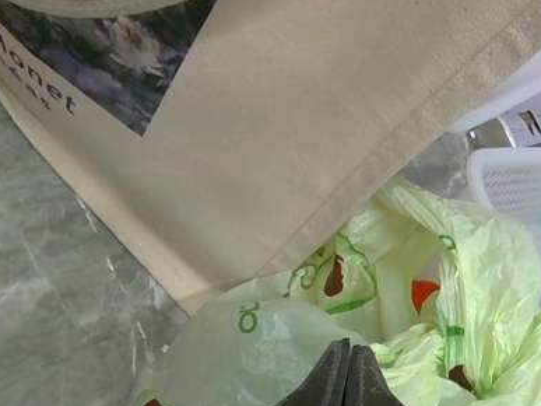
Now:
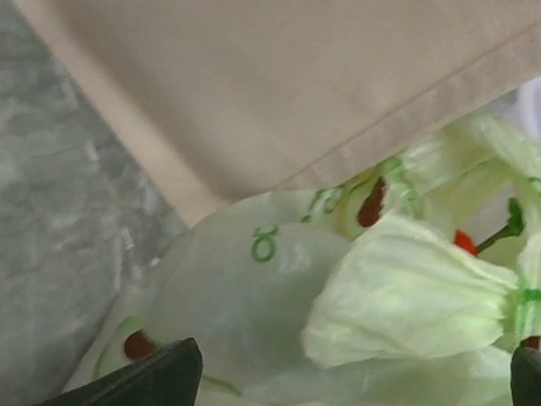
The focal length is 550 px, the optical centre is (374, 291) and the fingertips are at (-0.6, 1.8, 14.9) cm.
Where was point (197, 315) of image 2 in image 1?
[199, 384]
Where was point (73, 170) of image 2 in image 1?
[95, 279]
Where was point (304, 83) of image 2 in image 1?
[263, 182]
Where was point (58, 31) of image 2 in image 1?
[80, 176]
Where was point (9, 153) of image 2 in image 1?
[44, 270]
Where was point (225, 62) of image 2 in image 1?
[202, 176]
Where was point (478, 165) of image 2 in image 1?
[414, 231]
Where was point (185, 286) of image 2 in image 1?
[188, 362]
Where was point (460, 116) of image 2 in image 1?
[380, 188]
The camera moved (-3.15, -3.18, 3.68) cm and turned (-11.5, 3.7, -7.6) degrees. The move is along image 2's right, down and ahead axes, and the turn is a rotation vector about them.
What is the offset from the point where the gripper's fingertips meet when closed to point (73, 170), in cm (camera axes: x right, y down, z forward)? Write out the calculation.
In image 1: (95, 279)
Lens distortion: small
Corrected for the turn = (95, 279) rotated by (11.5, -3.7, 7.6) degrees = (51, 122)
Shift in y = 122 - 170 = -48 px
Pixels from centre = 122 - 291 = -169 px
Depth = (focal length * move down - pixels from centre * move ahead) / shift = (550 * (-3.18) - (-169) * 3.68) / (-48) = (-1749 - (-621.92)) / (-48) = -1127.08 / (-48) = 23.5 cm
Right of the camera ≈ -13.0 cm
Down from the camera ≈ -5.3 cm
From the fingertips = (right, down, depth) - fingertips = (-13.0, -5.3, 23.5) - (-0.6, 1.8, 14.9) = (-12.4, -7.1, 8.6) cm
If I closed now, would that point be between the fingertips? no
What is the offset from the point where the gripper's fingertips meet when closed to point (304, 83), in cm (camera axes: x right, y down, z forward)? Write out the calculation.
In image 1: (263, 182)
Lens distortion: small
Corrected for the turn = (263, 182) rotated by (11.5, -3.7, 7.6) degrees = (241, 41)
Shift in x = 241 - 304 = -63 px
Pixels from centre = 241 - 374 = -133 px
Depth = (focal length * move right - pixels from centre * move ahead) / shift = (550 * (-3.15) - (-133) * 3.68) / (-63) = (-1732.5 - (-489.44)) / (-63) = -1243.06 / (-63) = 19.7 cm
Right of the camera = (x - centre x) * depth / focal length = (304 - 374) * 19.7 / 550 = -2.5 cm
Down from the camera = (y - centre y) * depth / focal length = (83 - 291) * 19.7 / 550 = -7.5 cm
From the fingertips = (right, down, depth) - fingertips = (-2.5, -7.5, 19.7) - (-0.6, 1.8, 14.9) = (-1.9, -9.3, 4.8) cm
If I closed now, would that point be between the fingertips? no
